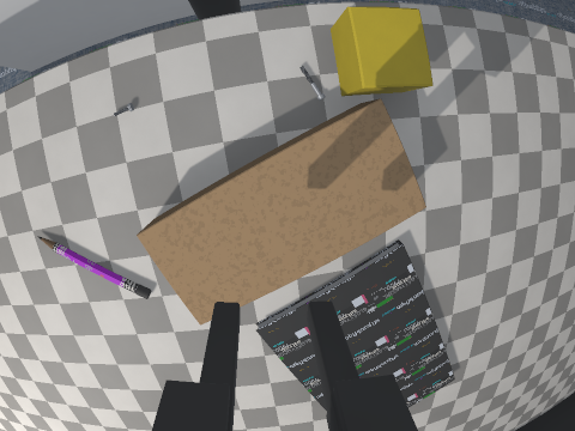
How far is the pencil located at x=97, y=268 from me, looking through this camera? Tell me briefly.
About 9.9 inches.

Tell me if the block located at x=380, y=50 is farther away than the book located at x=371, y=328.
no

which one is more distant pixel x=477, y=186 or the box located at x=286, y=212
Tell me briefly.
Looks like pixel x=477, y=186.

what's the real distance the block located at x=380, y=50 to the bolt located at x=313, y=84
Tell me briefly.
Straight line: 2.6 inches.

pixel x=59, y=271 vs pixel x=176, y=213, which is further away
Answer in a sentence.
My answer is pixel x=59, y=271.

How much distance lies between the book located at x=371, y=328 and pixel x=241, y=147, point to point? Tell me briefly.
Around 8.3 inches.

